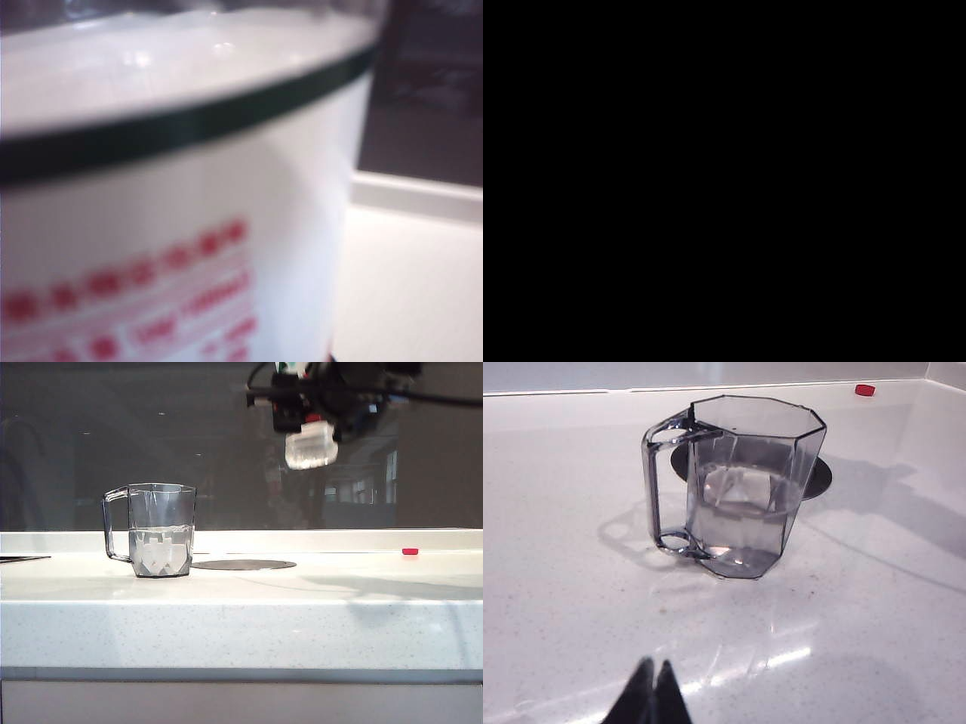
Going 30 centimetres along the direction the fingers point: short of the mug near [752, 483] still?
no
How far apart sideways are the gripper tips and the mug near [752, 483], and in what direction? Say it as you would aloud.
right: four centimetres
